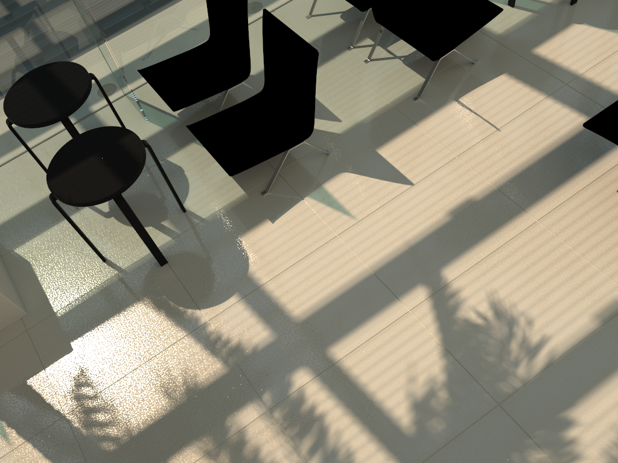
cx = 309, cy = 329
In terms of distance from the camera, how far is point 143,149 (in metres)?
3.48

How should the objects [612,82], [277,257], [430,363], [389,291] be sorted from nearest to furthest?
1. [430,363]
2. [389,291]
3. [277,257]
4. [612,82]

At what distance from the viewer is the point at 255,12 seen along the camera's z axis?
5.16 metres

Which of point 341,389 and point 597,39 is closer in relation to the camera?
point 341,389

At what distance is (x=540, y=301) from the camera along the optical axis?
3.39 meters

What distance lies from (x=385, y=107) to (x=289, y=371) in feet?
8.08

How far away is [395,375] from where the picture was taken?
10.9 feet

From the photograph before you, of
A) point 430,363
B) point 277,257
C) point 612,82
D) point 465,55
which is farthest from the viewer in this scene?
point 465,55

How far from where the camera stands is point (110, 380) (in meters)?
3.61

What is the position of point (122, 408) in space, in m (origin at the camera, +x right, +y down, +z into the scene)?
(-1.24, 0.53, 3.50)

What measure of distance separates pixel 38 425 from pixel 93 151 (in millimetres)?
1885

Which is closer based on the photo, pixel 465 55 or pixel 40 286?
pixel 40 286

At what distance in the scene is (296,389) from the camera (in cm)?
337

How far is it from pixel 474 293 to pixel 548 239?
668 millimetres

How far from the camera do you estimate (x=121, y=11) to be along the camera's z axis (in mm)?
4464

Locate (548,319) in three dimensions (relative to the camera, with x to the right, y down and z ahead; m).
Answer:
(1.51, -0.06, 3.33)

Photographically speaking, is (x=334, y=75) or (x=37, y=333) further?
(x=334, y=75)

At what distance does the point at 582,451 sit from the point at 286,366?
1807mm

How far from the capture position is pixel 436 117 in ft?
14.0

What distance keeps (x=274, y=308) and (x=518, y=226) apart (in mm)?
1795

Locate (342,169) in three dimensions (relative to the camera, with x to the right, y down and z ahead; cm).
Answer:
(26, -126, 416)

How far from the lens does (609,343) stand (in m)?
3.19

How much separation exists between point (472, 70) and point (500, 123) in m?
0.66
